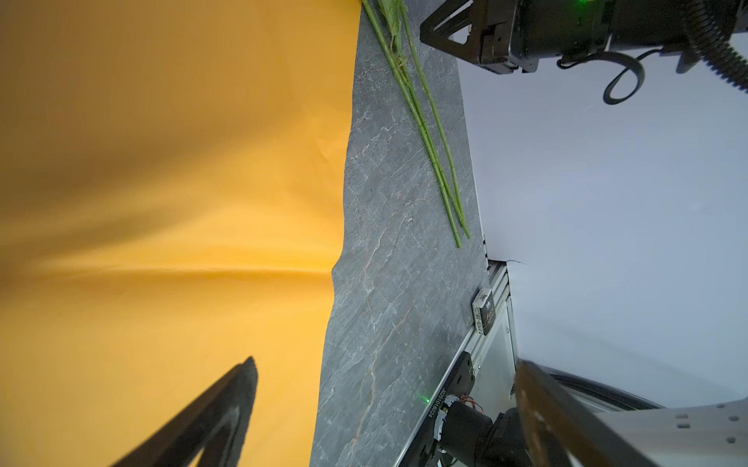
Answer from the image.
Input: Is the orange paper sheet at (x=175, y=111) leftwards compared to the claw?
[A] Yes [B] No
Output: [A]
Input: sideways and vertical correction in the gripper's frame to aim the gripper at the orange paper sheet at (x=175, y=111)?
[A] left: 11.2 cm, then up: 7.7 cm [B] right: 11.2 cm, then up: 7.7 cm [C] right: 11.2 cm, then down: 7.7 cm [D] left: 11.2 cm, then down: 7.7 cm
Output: [A]
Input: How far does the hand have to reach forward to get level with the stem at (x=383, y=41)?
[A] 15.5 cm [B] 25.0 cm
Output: [B]
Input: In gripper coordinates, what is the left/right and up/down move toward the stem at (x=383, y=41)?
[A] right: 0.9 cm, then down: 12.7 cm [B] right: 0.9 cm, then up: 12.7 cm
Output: [B]
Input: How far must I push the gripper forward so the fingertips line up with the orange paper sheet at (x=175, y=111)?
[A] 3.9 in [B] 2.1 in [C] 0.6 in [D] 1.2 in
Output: [A]
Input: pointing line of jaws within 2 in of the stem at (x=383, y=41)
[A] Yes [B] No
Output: [B]
